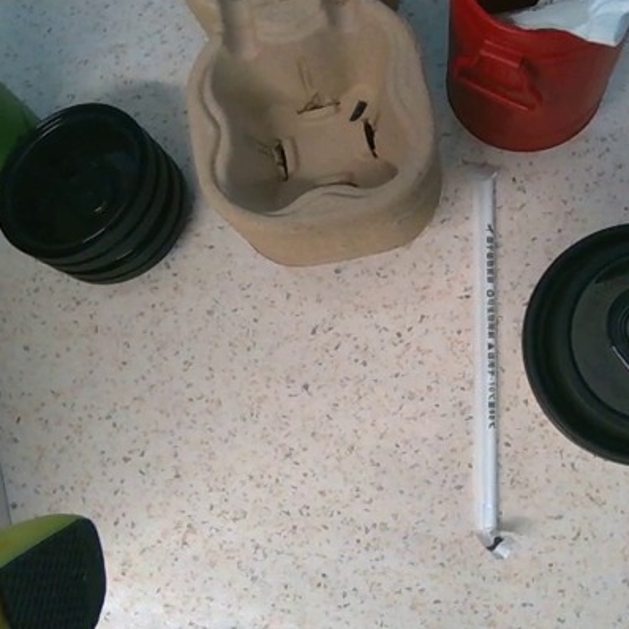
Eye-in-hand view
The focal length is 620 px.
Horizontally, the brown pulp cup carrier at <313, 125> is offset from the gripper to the left.
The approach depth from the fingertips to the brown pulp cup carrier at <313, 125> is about 24.9 cm.
